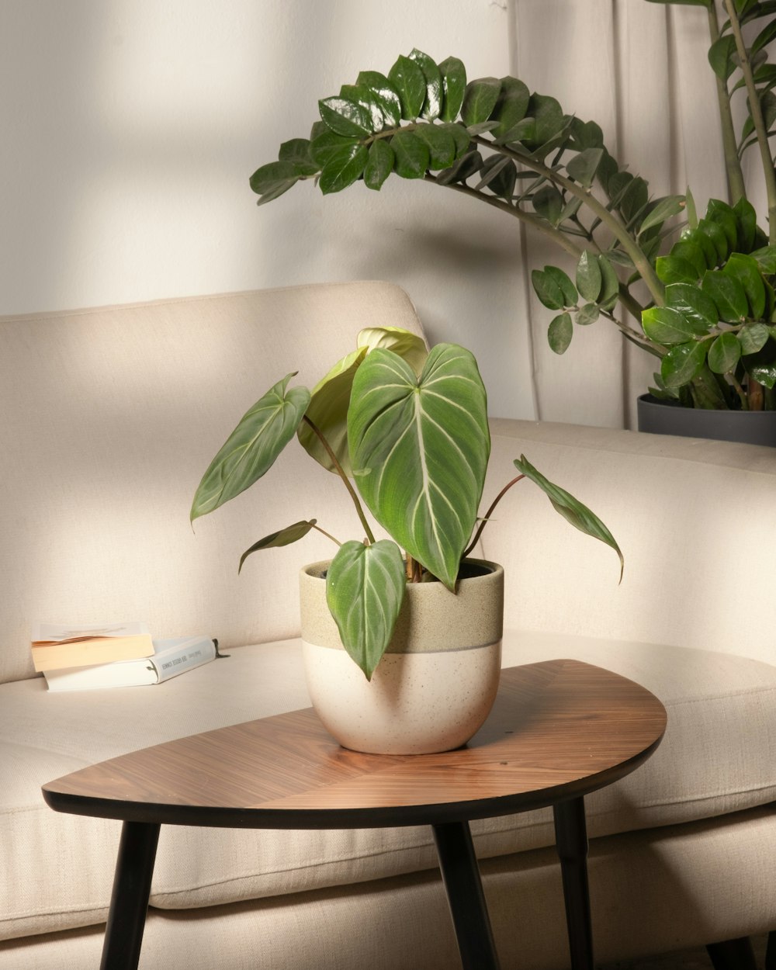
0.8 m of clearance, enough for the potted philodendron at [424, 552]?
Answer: Yes
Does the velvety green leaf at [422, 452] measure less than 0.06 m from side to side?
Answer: No
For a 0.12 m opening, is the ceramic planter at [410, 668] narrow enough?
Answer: No
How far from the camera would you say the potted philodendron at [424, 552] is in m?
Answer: Approximately 1.93 m
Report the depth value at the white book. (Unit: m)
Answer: Approximately 2.83 m
